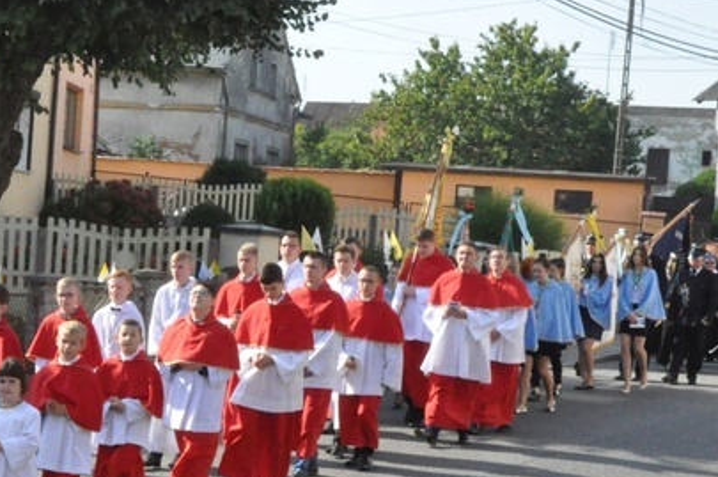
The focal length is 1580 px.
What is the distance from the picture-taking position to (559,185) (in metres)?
40.2

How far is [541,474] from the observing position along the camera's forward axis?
1311 centimetres

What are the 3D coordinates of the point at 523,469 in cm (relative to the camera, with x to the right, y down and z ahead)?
(139, 194, 1335)

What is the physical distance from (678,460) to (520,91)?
172ft

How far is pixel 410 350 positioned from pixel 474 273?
116 centimetres

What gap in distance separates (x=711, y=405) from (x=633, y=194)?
71.8 ft

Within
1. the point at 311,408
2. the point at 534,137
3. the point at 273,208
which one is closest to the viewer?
the point at 311,408

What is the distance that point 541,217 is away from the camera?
31.6m

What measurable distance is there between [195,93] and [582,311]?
30.8m

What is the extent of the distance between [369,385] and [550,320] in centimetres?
460

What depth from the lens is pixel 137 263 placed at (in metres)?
20.1

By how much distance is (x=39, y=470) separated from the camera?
9.12 m

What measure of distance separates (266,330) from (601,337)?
9077 mm

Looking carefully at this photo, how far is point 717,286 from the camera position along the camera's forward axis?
20443 mm

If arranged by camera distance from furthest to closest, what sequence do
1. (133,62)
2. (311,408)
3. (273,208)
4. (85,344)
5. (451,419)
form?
(273,208) → (133,62) → (451,419) → (311,408) → (85,344)

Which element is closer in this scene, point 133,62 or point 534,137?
point 133,62

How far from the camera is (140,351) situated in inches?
409

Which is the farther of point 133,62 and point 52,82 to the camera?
point 52,82

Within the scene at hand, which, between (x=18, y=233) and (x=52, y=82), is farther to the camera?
(x=52, y=82)

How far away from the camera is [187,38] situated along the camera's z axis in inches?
764

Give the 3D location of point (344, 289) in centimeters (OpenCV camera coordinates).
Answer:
(-13, 48, 1483)

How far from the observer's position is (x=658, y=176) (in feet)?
247

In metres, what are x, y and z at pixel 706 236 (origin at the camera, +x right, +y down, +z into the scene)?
(8.44, -0.04, 38.72)
